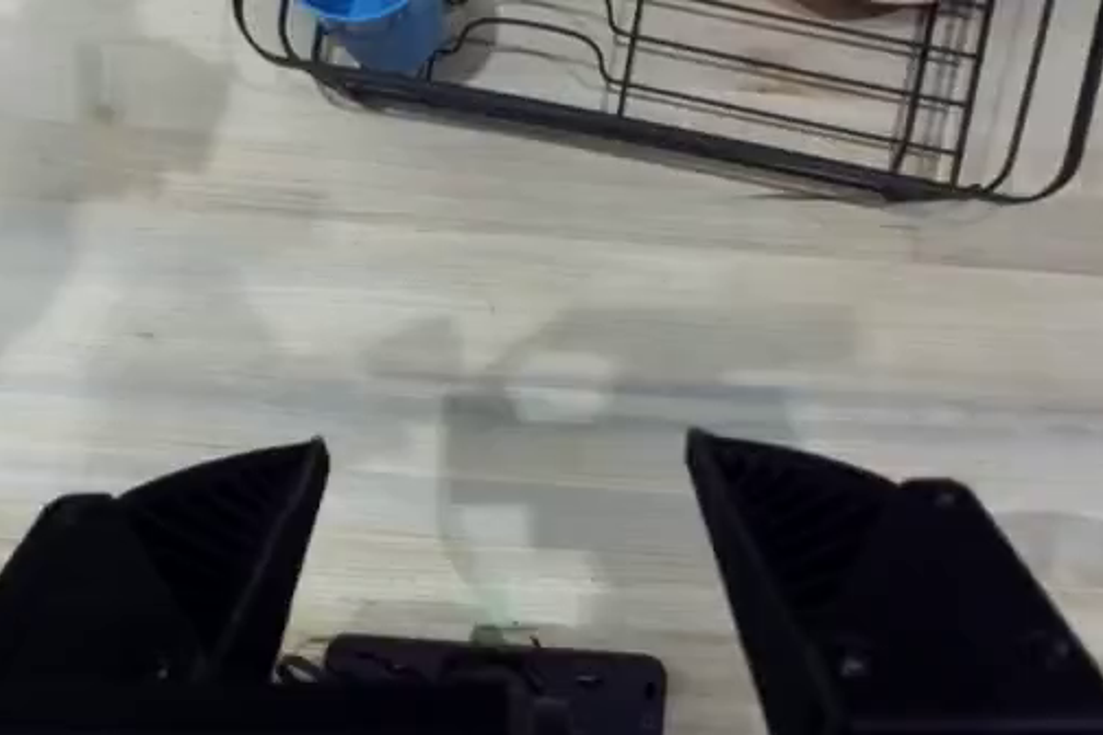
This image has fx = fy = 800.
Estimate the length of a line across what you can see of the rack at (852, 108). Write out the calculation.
Actual size ~ 37.4 cm
Edges: (357, 101), (1095, 101)
Apparent size = 1095 - 357 = 738 px
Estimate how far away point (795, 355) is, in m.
0.469
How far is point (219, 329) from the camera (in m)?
0.471
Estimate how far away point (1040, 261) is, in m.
0.466
